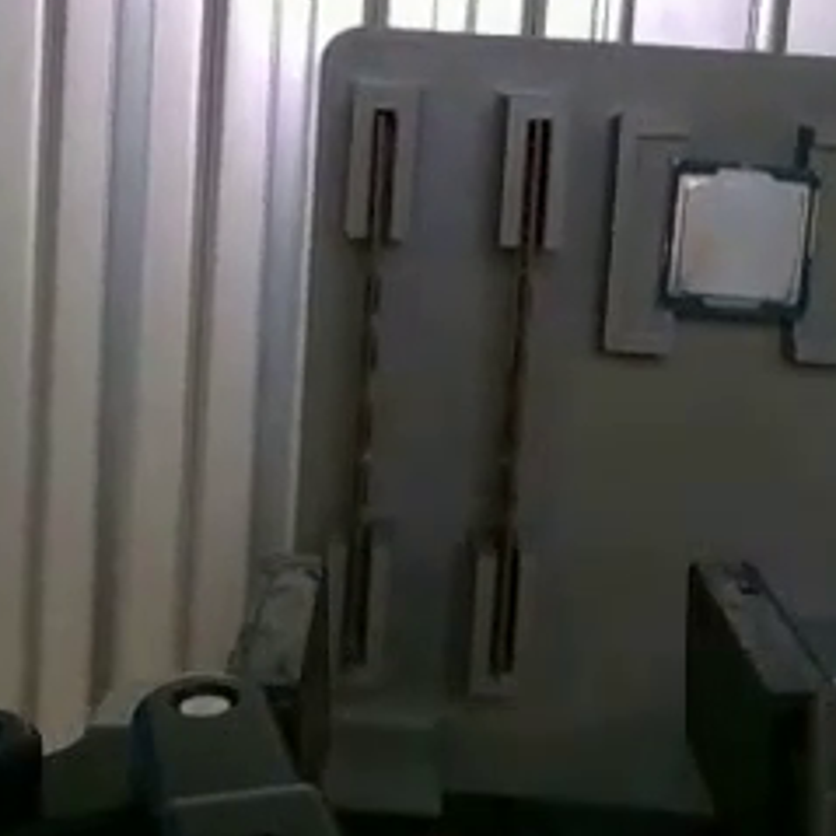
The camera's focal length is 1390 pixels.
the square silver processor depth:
33.4cm.
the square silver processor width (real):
3.4cm.
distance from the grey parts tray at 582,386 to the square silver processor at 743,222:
5.7cm.
